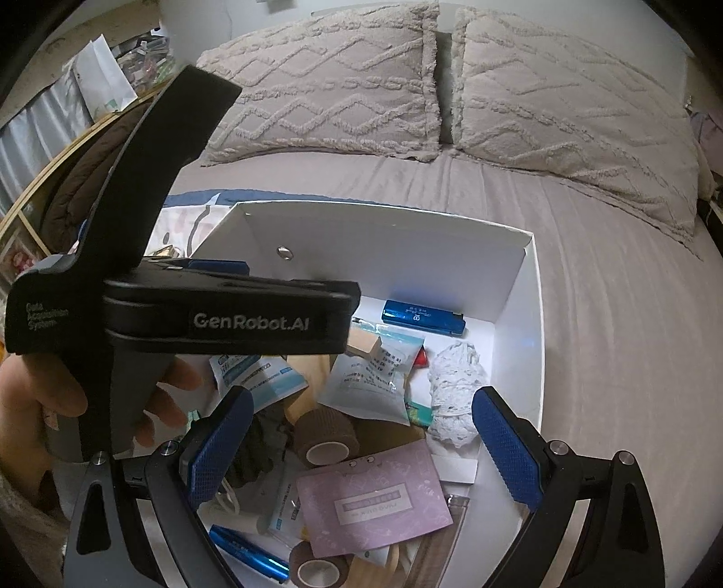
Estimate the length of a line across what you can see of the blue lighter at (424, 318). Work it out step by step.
Physical size ≈ 7.9 cm
Edges: (383, 310), (464, 326)
Apparent size = sqrt((464 - 383)^2 + (326 - 310)^2) = 83 px
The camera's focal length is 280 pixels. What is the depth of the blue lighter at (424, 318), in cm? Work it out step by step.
Depth = focal length * physical size / apparent size = 280 * 7.9 / 83 = 26.7 cm
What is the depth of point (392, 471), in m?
0.163
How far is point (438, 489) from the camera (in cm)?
14.9
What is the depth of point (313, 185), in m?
0.476
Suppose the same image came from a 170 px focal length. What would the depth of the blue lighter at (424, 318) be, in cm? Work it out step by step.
Depth = focal length * physical size / apparent size = 170 * 7.9 / 83 = 16.2 cm
